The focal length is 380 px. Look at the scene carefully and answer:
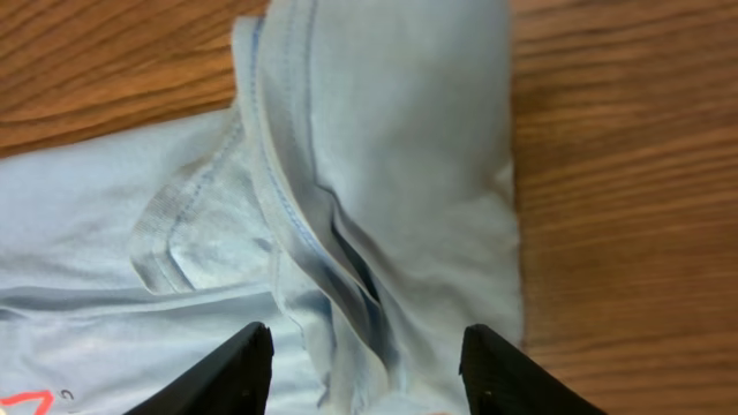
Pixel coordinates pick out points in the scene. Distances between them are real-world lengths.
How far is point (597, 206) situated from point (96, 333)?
11.35 inches

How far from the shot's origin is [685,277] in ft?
0.489

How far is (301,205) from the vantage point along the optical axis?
14.1 centimetres

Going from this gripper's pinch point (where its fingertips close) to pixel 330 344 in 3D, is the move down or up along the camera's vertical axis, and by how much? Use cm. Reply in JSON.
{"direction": "down", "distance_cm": 2.4}

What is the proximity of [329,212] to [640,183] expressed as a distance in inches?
4.73

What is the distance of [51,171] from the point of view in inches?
7.86

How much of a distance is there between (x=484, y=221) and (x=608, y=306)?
70 millimetres

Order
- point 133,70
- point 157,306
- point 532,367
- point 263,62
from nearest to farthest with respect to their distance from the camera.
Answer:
point 532,367 < point 263,62 < point 133,70 < point 157,306

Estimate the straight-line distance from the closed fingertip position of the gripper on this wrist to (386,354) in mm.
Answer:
72

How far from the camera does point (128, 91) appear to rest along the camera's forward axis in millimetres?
182

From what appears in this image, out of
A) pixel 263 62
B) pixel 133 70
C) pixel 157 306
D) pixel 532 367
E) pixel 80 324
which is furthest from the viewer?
pixel 80 324

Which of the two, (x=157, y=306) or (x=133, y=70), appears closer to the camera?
(x=133, y=70)

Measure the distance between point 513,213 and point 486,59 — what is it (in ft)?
0.201

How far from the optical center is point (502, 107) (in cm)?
14.0

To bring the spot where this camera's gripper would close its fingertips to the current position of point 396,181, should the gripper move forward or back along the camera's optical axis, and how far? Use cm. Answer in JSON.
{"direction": "forward", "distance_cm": 4.8}

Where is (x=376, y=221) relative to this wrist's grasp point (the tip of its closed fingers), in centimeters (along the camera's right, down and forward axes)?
(0.4, -2.9, 5.2)

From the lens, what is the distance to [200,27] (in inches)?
6.41

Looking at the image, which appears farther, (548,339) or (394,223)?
(548,339)

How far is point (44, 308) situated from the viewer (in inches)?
9.02

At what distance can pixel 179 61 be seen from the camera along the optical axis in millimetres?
170

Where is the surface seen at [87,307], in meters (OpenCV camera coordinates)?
(-0.166, 0.060, 0.220)

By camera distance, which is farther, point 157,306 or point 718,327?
point 157,306

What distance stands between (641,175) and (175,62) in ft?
0.664

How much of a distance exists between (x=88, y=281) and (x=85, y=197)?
0.051 meters

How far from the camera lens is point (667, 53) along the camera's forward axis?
12.7 centimetres

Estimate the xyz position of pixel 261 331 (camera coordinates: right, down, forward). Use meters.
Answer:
(-0.026, 0.032, 0.094)

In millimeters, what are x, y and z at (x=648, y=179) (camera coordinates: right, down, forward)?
(107, -10, 141)
